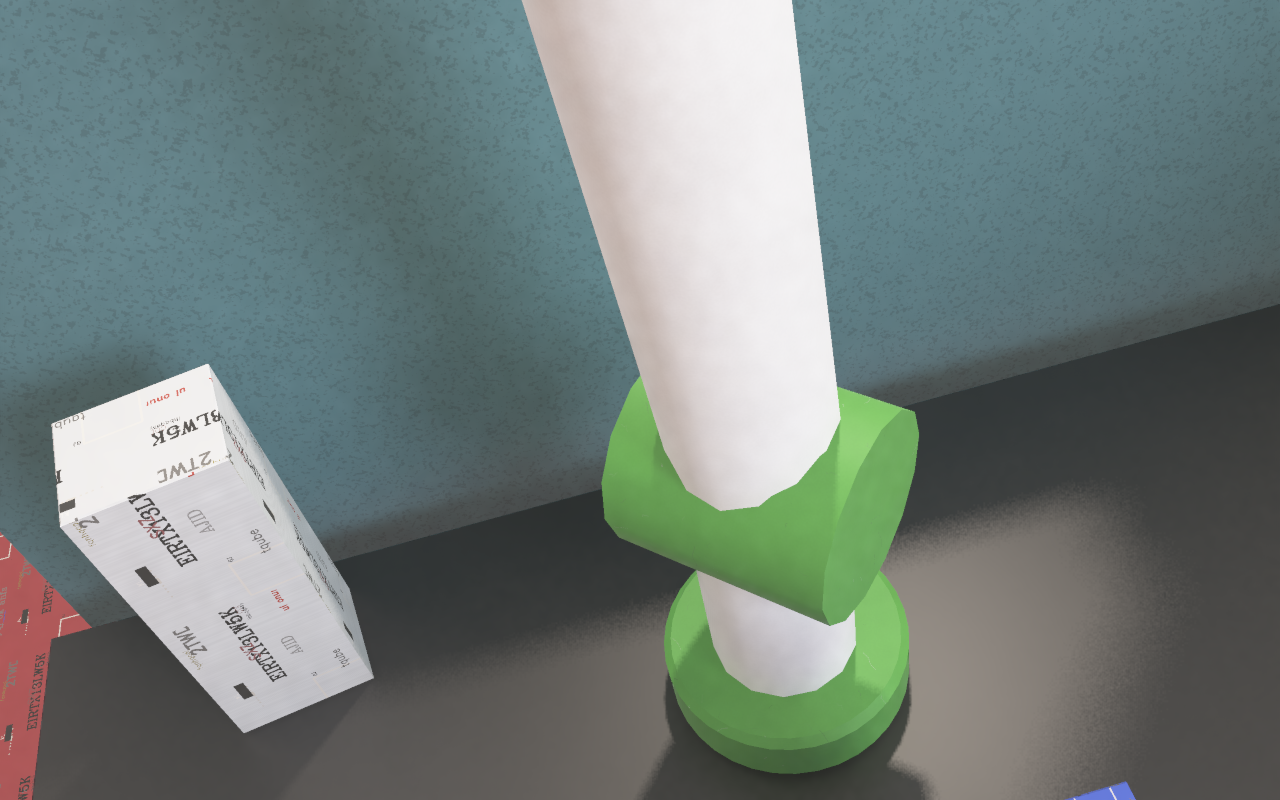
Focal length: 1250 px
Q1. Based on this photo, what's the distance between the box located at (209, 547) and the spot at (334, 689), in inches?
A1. 5.7 inches

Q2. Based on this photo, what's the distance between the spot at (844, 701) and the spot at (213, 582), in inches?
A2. 12.0 inches

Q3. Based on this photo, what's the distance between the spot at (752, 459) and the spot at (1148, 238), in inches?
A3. 16.9 inches

